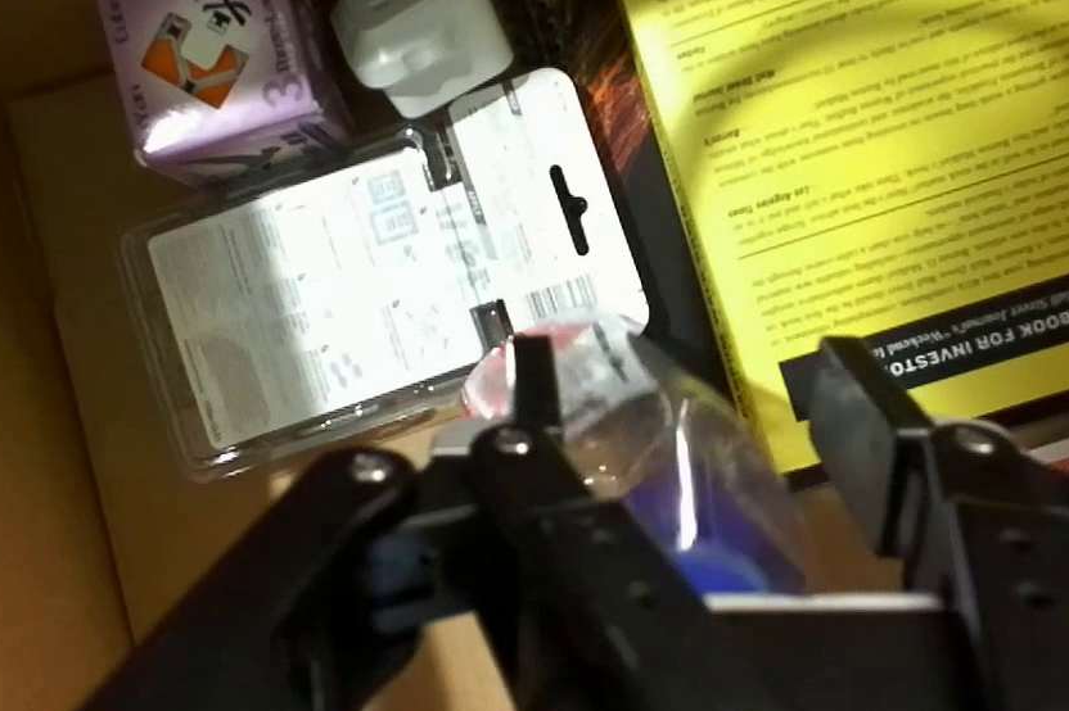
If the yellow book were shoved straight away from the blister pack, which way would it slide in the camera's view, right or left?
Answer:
right
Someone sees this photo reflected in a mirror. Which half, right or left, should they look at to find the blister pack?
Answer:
right
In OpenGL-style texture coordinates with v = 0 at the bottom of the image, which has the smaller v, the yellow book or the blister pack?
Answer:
the blister pack
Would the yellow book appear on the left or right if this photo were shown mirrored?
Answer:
left
